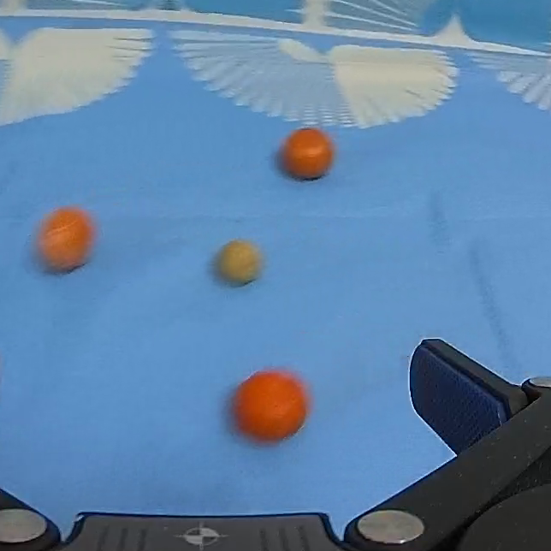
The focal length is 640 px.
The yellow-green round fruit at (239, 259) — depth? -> 38 cm
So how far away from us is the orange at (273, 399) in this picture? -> 30 cm
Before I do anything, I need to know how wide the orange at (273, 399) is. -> 4 cm
